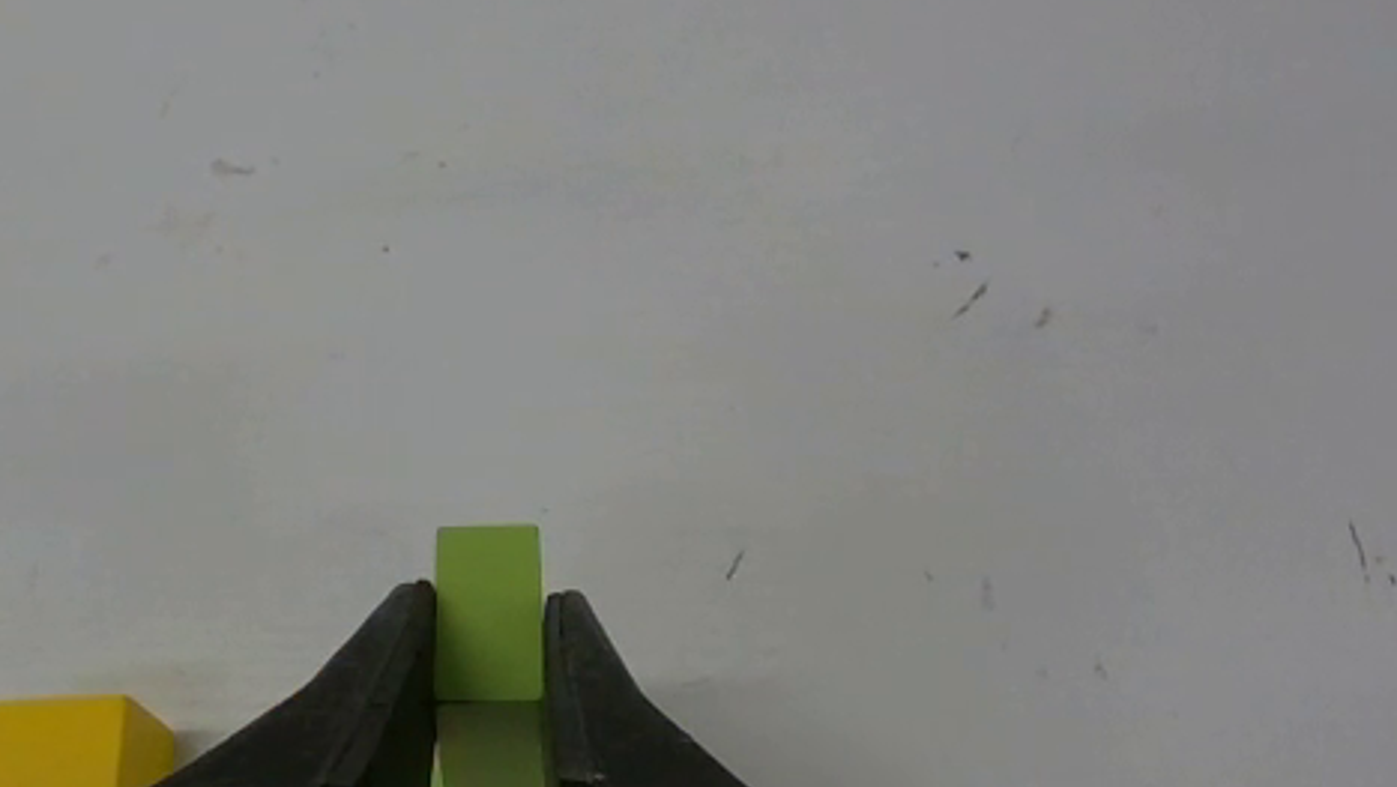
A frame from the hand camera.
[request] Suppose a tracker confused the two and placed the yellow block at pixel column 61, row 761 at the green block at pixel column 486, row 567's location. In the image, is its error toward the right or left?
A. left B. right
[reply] B
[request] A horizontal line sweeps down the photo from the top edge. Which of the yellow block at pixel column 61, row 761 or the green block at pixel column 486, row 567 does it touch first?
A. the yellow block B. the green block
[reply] B
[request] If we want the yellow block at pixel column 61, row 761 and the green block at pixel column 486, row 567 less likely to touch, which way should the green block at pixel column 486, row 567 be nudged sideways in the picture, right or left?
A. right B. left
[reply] A
